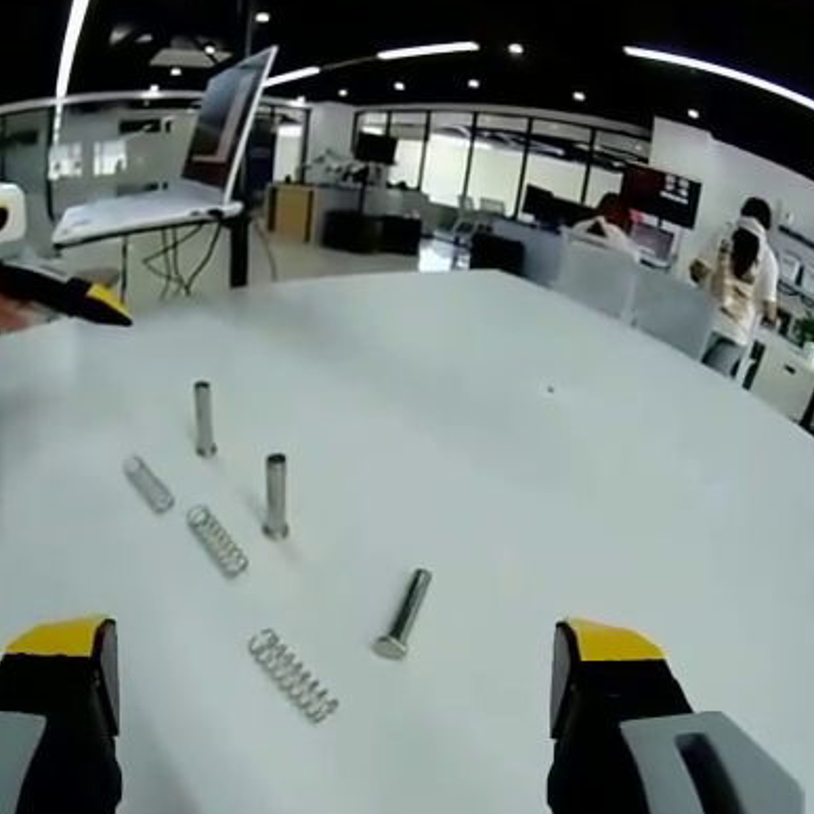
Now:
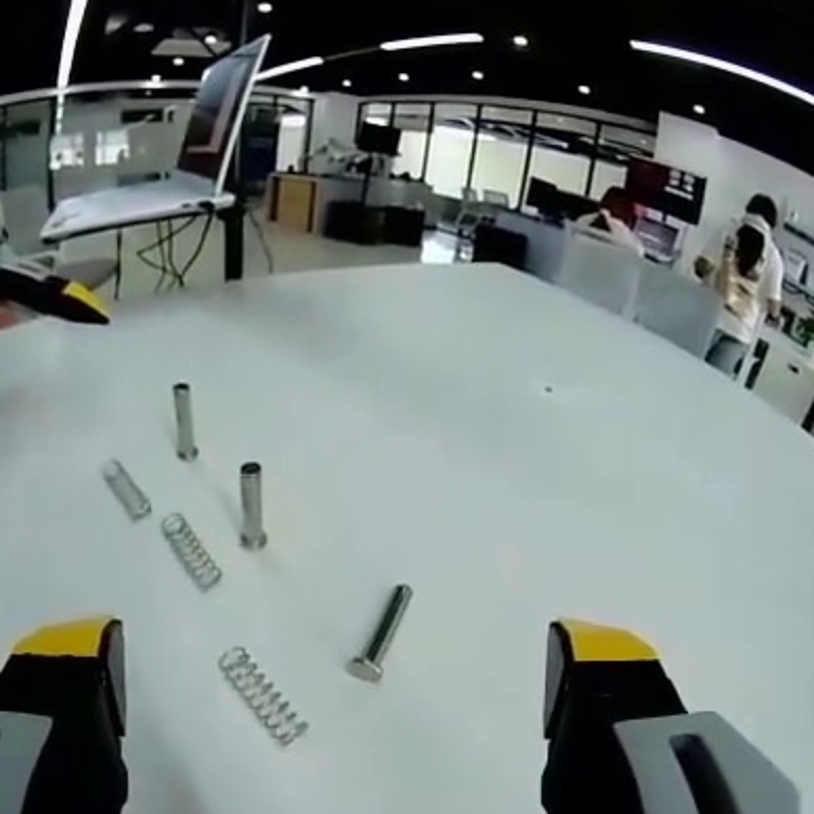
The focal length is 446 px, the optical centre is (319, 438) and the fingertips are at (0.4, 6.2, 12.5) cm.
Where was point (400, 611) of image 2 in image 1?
[420, 594]
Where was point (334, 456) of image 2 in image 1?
[348, 452]
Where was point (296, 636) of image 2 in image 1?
[322, 619]
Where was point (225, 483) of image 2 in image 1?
[246, 477]
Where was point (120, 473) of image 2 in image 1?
[142, 468]
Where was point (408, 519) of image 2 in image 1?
[421, 510]
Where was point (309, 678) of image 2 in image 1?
[337, 658]
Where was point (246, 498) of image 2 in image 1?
[271, 488]
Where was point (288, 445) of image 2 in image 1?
[302, 444]
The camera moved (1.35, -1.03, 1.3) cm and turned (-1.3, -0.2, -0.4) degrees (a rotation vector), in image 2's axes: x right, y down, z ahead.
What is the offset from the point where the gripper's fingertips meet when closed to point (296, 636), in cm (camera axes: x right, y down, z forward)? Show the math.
Match in image 1: (322, 619)
Lens distortion: too large to triangulate
Depth ≈ 21.4 cm
Right of the camera ≈ -1.2 cm
Down from the camera ≈ 10.3 cm
From the fingertips = (right, down, depth) - fingertips = (-1.2, 10.3, 21.4) - (0.4, 6.2, 12.5) = (-1.6, 4.1, 8.9) cm
Would the fingertips close on that exact spot? no
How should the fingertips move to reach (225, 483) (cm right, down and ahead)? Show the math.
Match in image 1: (246, 477)
Lens distortion: too large to triangulate
Depth ≈ 30.7 cm
Right of the camera ≈ -6.6 cm
Down from the camera ≈ 3.2 cm
From the fingertips = (right, down, depth) - fingertips = (-6.6, 3.2, 30.7) - (0.4, 6.2, 12.5) = (-7.0, -3.0, 18.2) cm
Would the fingertips close on that exact spot? no
